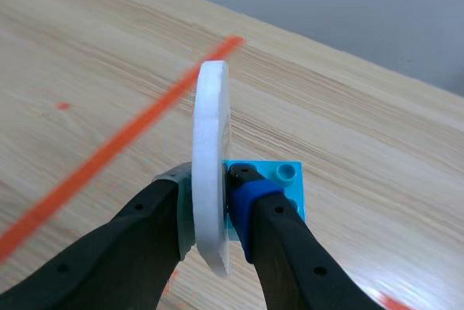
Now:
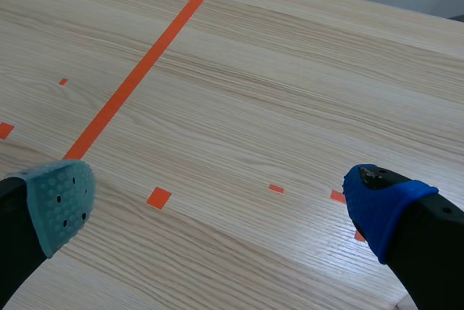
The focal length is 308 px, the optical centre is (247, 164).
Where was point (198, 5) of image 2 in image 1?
[231, 51]
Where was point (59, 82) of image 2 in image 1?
[59, 107]
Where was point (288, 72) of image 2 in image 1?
[327, 138]
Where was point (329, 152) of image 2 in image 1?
[374, 243]
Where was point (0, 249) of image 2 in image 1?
on the gripper
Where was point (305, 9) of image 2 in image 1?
[345, 73]
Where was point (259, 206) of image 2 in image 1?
hidden
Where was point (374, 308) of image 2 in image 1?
out of view
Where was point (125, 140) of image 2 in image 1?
[123, 189]
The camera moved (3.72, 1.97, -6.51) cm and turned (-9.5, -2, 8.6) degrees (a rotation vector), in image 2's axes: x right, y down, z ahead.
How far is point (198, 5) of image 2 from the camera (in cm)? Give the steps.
Match in image 1: (231, 51)
Lens distortion: small
With the camera's turn undone = (231, 51) rotated by (9.5, 2, -8.6) degrees = (219, -7)
Shift in x = 219 - 198 = 21 px
Pixels from centre = 219 - 247 = -28 px
Depth = (focal length * move right - pixels from centre * move ahead) / shift = (308 * 3.72 - (-28) * (-6.51)) / 21 = (1145.76 - 182.28) / 21 = 963.48 / 21 = 45.9 cm
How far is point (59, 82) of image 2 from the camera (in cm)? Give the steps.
Match in image 1: (59, 107)
Lens distortion: small
With the camera's turn undone = (59, 107) rotated by (9.5, 2, -8.6) degrees = (56, 83)
Shift in x = 56 - 59 = -3 px, too small to triangulate
Depth by eye ~ 38.6 cm
